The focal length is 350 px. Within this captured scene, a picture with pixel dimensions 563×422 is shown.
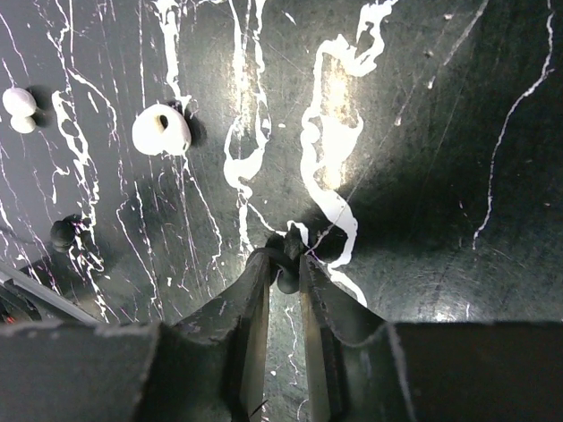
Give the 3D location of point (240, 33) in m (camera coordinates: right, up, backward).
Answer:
(-0.015, 0.065, -0.128)

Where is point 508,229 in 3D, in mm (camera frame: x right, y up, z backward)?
(71, -6, -107)

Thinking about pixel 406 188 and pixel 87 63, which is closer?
pixel 406 188

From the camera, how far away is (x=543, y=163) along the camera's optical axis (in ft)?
0.313

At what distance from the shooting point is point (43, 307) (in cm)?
39.0

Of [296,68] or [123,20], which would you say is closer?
[296,68]

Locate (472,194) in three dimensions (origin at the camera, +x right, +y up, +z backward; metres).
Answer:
(0.060, 0.005, -0.109)

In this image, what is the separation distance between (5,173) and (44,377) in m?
0.336

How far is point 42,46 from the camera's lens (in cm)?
19.3

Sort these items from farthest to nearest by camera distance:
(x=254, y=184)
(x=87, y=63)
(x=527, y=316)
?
(x=87, y=63) > (x=254, y=184) > (x=527, y=316)

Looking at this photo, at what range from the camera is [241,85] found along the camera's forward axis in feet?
0.448

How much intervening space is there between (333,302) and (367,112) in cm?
6.4

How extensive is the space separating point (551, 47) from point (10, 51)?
0.879ft

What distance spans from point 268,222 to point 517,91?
0.339 feet

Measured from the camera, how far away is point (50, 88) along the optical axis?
0.674ft

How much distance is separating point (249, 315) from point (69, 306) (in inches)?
13.53

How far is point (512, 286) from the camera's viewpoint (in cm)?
11.4

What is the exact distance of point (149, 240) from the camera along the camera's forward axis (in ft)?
0.714

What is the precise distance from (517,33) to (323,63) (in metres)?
0.054

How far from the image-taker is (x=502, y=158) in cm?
10.0

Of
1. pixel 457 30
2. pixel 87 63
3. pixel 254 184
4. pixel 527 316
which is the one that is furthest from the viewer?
pixel 87 63

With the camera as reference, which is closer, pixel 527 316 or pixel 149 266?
pixel 527 316

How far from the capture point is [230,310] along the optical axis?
8.5 centimetres
